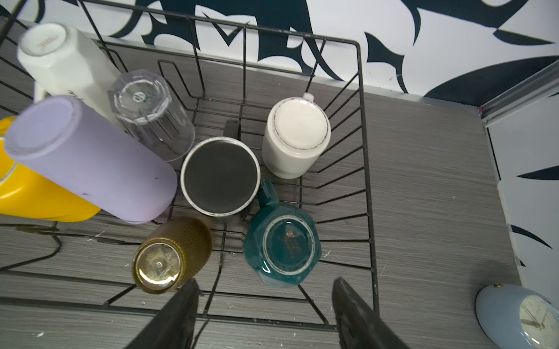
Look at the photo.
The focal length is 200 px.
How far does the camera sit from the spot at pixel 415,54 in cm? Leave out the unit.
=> 39.3
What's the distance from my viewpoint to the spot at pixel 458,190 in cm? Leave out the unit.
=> 38.7
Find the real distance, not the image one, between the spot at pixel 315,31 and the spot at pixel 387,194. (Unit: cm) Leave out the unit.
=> 30.6
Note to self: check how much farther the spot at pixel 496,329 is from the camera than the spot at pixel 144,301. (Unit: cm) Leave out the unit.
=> 4.4
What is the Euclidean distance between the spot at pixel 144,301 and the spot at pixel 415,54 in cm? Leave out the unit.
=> 59.4
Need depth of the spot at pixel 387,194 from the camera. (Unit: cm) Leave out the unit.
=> 36.1
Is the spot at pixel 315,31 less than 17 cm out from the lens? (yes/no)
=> no
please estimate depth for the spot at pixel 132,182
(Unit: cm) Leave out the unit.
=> 19.0
